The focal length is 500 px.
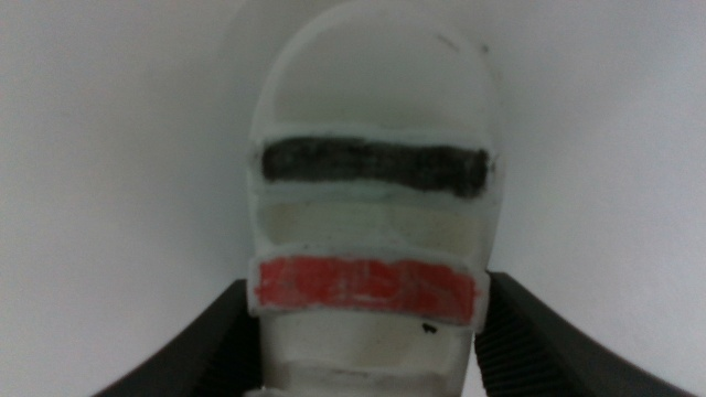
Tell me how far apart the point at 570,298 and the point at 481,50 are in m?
0.07

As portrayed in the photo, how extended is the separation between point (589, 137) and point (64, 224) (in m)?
0.14

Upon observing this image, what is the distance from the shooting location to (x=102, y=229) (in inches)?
5.53

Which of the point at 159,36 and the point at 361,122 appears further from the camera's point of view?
the point at 159,36

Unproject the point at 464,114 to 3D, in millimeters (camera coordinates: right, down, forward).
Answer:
(21, -16, 94)

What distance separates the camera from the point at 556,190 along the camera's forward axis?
128 millimetres

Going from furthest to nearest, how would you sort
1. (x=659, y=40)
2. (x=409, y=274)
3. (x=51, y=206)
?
(x=51, y=206), (x=659, y=40), (x=409, y=274)

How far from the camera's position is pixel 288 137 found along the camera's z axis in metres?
0.09

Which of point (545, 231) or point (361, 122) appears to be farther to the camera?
point (545, 231)

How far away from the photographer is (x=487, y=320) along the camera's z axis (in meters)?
0.11

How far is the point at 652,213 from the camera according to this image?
5.05 inches

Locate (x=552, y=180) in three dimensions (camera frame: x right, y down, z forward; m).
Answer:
(0.050, -0.004, 0.127)

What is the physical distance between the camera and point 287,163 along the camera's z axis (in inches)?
3.57

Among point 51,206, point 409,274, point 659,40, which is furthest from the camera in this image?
point 51,206

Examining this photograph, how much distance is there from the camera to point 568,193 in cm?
12.8

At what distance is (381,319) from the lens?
89mm

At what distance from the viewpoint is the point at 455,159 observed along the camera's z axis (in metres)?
0.09

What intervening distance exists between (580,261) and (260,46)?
0.10 metres

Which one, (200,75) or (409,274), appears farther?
(200,75)

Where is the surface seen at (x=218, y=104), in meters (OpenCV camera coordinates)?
(-0.034, -0.024, 0.127)

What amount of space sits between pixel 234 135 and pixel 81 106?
0.04 metres

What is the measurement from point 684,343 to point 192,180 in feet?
0.47

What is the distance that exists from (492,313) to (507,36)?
0.06 m
